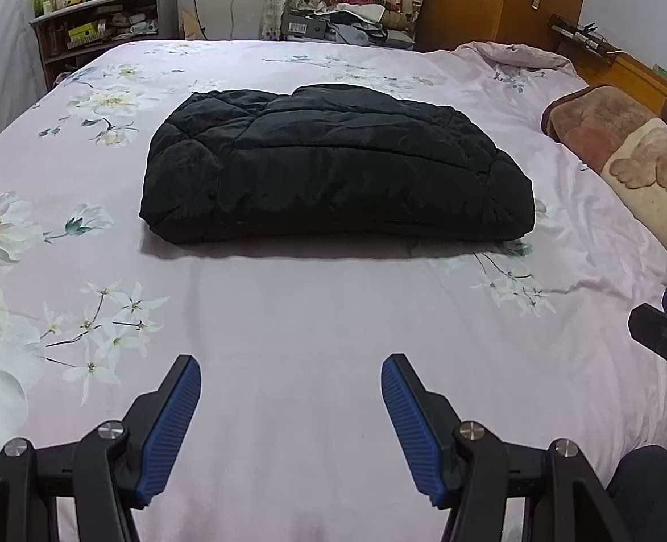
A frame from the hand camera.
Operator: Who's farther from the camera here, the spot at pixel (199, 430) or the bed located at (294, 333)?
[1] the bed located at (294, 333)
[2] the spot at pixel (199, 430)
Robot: [1]
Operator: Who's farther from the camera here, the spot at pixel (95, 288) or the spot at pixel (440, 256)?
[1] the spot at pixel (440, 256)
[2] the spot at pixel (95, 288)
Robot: [1]
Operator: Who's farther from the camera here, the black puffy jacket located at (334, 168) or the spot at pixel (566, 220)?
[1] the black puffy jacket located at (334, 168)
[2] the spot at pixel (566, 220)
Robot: [2]
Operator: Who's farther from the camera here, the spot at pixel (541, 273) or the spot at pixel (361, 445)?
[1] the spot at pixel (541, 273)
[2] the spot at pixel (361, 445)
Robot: [1]
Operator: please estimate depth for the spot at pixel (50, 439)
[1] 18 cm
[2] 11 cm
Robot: [1]
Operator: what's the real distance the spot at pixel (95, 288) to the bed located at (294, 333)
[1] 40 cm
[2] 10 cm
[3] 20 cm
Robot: [3]
